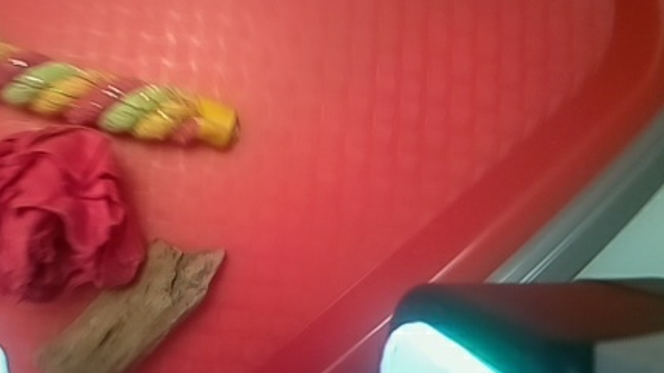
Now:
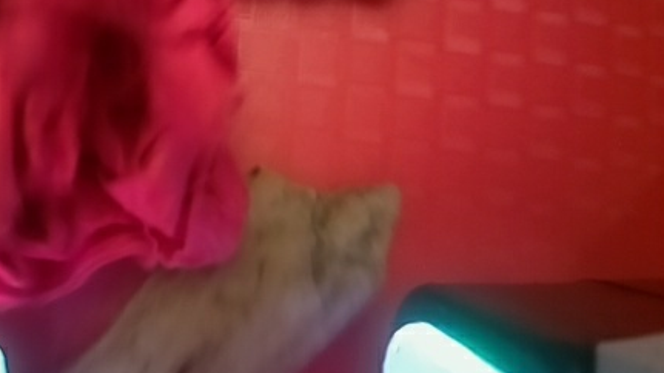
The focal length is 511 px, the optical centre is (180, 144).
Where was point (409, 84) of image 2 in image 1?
[240, 194]
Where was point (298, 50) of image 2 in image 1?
[182, 176]
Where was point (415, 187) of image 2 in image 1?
[243, 248]
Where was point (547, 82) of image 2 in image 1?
[320, 192]
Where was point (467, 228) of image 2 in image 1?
[272, 271]
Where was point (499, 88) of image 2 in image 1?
[291, 196]
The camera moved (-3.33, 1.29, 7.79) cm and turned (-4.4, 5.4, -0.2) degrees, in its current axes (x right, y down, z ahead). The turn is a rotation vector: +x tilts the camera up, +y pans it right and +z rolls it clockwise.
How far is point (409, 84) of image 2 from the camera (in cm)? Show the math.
In image 1: (240, 194)
Lens distortion: small
Without the rotation = (240, 194) rotated by (4.4, -5.4, 0.2) degrees = (191, 154)
Shift in x = 191 - 409 = -218 px
Pixels from centre = 191 - 180 = 11 px
Depth = (focal length * move right - pixels from centre * move ahead) / shift = (511 * (-3.33) - 11 * 7.79) / (-218) = (-1701.63 - 85.69) / (-218) = -1787.32 / (-218) = 8.2 cm
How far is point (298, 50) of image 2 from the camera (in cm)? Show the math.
In image 1: (182, 176)
Lens distortion: small
Without the rotation = (182, 176) rotated by (4.4, -5.4, 0.2) degrees = (134, 137)
Shift in x = 134 - 298 = -164 px
Pixels from centre = 134 - 180 = -46 px
Depth = (focal length * move right - pixels from centre * move ahead) / shift = (511 * (-3.33) - (-46) * 7.79) / (-164) = (-1701.63 - (-358.34)) / (-164) = -1343.29 / (-164) = 8.2 cm
